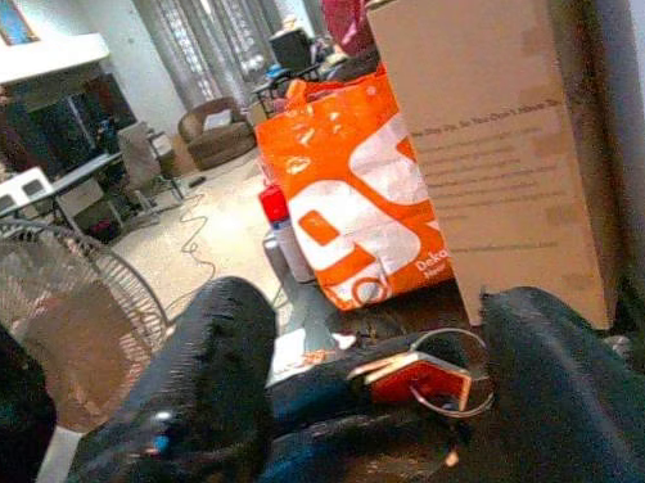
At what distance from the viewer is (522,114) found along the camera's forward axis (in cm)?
48.2

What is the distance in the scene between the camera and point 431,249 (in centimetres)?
70.4

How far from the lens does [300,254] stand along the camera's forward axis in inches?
36.17

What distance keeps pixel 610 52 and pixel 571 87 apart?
0.072 metres

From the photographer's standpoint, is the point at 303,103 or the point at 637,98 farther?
the point at 303,103

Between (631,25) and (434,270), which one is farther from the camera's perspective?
(434,270)

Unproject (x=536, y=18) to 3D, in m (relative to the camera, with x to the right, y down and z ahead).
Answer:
(0.186, -0.194, 0.444)

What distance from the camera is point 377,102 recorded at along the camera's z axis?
26.06 inches

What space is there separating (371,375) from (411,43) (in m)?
0.480

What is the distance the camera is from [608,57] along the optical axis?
1.662ft

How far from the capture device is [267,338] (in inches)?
3.47

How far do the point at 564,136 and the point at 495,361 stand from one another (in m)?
0.444

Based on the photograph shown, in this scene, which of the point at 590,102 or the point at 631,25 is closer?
the point at 631,25

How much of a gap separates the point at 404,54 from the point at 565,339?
0.500 m

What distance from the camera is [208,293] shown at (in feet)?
0.289

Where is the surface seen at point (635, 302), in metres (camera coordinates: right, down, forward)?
(0.338, 0.066, 0.543)

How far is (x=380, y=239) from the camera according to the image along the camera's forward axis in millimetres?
723
